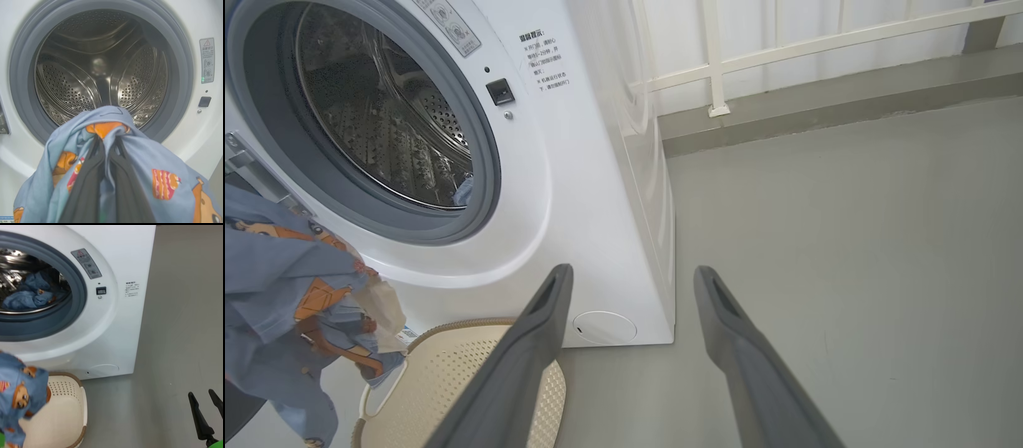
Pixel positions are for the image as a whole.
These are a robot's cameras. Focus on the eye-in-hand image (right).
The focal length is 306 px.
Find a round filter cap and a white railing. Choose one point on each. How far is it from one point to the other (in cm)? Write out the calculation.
Round filter cap: at (604, 326), depth ≈ 51.0 cm
White railing: at (790, 52), depth ≈ 92.1 cm
Gap across the image ≈ 88.2 cm
Depth gap = 92.1 − 51.0 = 41.1 cm
Straight-line distance = √(gap across the image² + depth gap²) = √(88.2² + 41.1²) = 97.3 cm
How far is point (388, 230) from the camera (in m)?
0.45
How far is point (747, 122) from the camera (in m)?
0.95
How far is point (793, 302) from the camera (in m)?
0.53
